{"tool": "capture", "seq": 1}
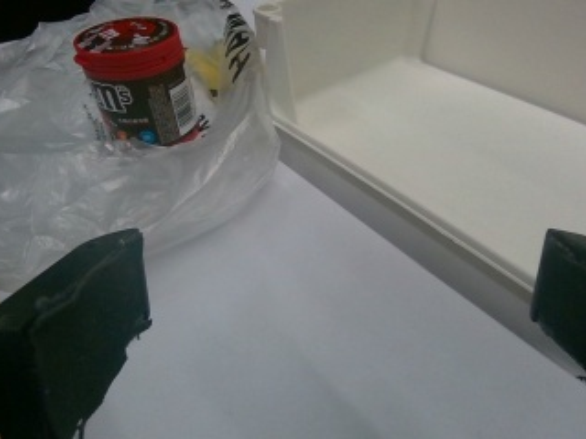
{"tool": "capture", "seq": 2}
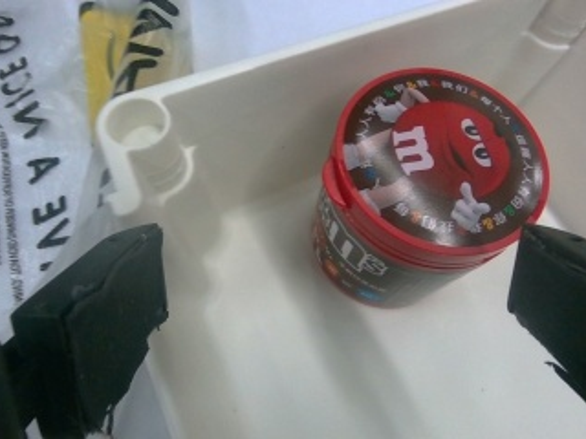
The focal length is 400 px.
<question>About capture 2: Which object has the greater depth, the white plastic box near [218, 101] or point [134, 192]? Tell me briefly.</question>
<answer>Farther: the white plastic box near [218, 101]</answer>
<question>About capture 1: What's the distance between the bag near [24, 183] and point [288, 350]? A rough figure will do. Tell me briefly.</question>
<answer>Roughly 169 millimeters.</answer>
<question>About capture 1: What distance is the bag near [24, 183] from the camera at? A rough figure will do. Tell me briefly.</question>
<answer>Its depth is about 219 millimeters.</answer>
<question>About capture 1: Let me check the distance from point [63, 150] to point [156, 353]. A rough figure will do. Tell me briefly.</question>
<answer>Just about 131 millimeters.</answer>
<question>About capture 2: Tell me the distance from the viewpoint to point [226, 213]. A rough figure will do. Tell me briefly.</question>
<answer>Estimated at 178 millimeters.</answer>
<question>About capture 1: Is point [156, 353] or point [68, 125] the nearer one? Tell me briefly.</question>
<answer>Going with point [156, 353].</answer>
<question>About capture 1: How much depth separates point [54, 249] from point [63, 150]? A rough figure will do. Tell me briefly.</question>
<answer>53 millimeters behind.</answer>
